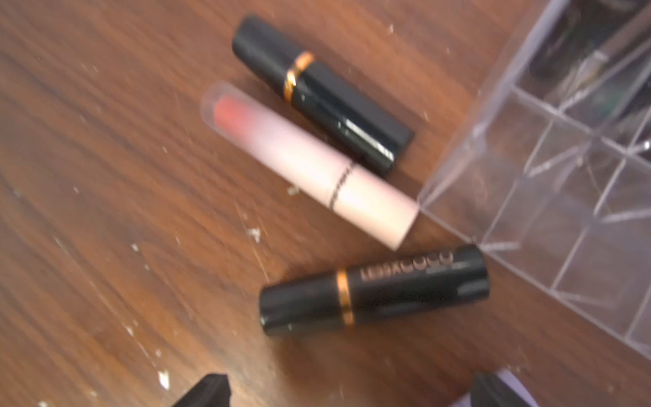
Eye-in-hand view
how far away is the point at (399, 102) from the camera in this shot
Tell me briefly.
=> Roughly 13.6 centimetres.
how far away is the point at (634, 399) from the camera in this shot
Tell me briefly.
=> Roughly 10.3 centimetres.
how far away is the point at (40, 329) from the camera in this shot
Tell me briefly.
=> Roughly 13.3 centimetres.
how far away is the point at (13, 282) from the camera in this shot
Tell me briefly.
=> Roughly 13.8 centimetres.
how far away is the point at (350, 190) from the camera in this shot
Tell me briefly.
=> Roughly 11.0 centimetres.
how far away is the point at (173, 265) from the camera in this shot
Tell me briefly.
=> Roughly 13.1 centimetres.
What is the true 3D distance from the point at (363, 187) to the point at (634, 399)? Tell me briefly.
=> Best guess: 12.5 centimetres.
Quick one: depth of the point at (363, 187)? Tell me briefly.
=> Estimated at 11.0 centimetres.
